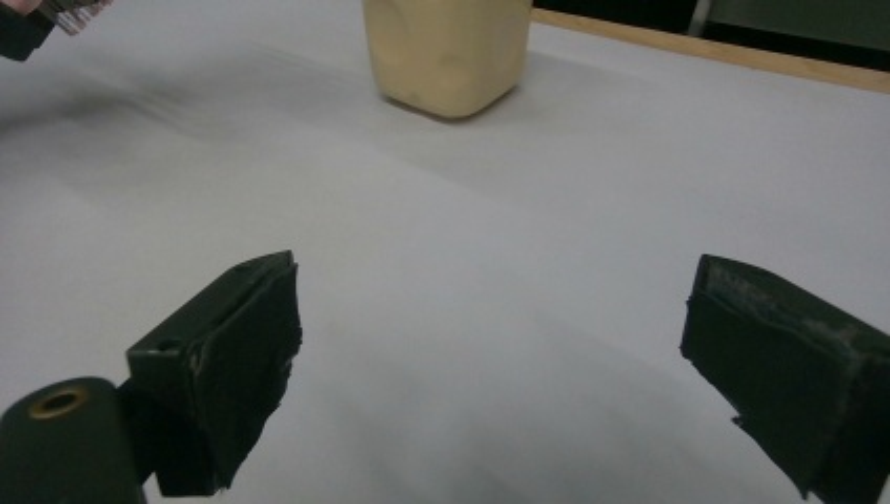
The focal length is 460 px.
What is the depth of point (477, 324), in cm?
17.8
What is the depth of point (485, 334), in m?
0.17
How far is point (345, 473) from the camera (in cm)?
14.0
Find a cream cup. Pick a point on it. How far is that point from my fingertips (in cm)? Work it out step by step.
Where the fingertips would meet: at (480, 277), depth ≈ 11.2 cm
Cream cup: at (446, 53), depth ≈ 25.0 cm
Forward = object depth − fingertip depth = 25.0 − 11.2 = 13.8 cm
Right of the fingertips ≈ -0.8 cm
Down from the fingertips ≈ -11.5 cm
Total distance = √(forward² + right² + down²) = √(13.8² + (-0.8)² + (-11.5)²) = 18.0 cm
